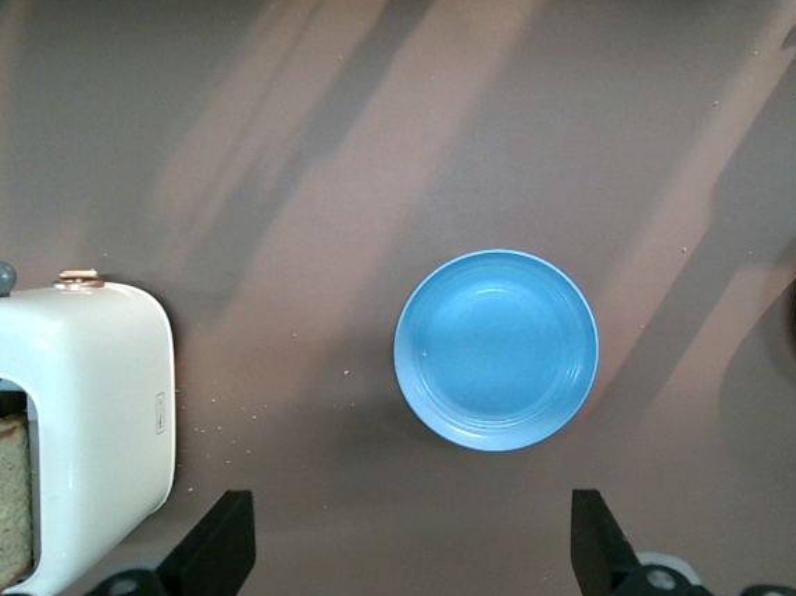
Operator: How should I move — left/right, up/down — so the gripper aims at the toaster at pixel (85, 339)?
Robot: Left 25.6 centimetres / up 1.0 centimetres.
Operator: Work out how far the gripper fingertips are from the blue plate at pixel (495, 335).
Robot: 38.2 centimetres.
Operator: How far past the fingertips, in the pointing direction, is the toaster at pixel (85, 339)?
Robot: 22.8 centimetres.
